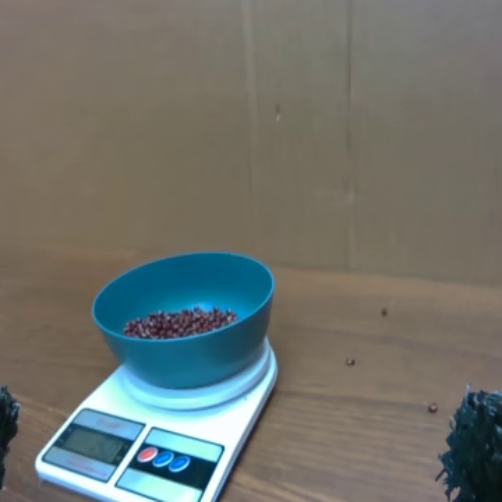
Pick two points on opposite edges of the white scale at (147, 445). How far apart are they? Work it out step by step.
True span ≈ 18.2 cm
Edge pixels: (36, 457), (257, 417)
Span in pixels = √((257 - 36)² + (457 - 417)²) = 225 px
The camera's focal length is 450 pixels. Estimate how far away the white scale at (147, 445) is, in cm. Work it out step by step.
Depth = focal length × true span / span in pixels = 450 × 18.2 / 225 = 36.4 cm
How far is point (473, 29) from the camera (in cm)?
49.3
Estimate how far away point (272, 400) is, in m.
0.422
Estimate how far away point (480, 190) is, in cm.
54.9
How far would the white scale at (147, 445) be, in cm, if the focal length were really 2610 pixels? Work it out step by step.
Depth = focal length × true span / span in pixels = 2610 × 18.2 / 225 = 211.1 cm
